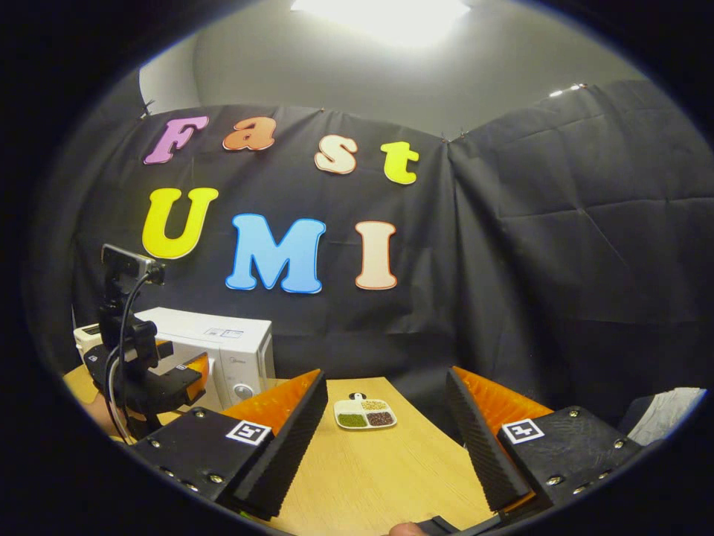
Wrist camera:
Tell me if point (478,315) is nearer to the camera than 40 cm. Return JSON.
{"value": false}
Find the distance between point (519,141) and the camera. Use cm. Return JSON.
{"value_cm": 67.6}
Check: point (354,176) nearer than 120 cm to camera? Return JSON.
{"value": true}
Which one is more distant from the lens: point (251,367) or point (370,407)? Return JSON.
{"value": "point (370,407)"}
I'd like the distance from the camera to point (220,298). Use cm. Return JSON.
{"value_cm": 73.3}
